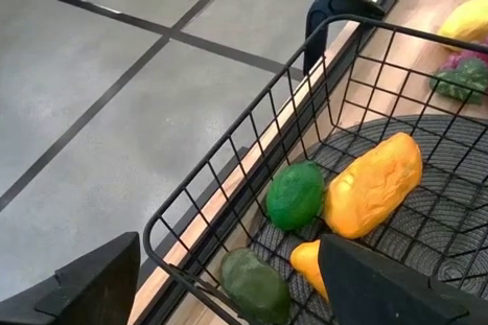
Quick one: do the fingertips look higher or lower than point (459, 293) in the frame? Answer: higher
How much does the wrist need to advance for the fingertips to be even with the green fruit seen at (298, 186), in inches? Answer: 8.0 inches
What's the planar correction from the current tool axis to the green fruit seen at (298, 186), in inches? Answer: right 3.0 inches / down 1.9 inches
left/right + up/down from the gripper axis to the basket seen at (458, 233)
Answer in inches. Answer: right 8.8 inches / down 3.5 inches
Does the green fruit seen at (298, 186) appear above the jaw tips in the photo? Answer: yes
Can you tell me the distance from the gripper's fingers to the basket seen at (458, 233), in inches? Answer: 11.9 inches
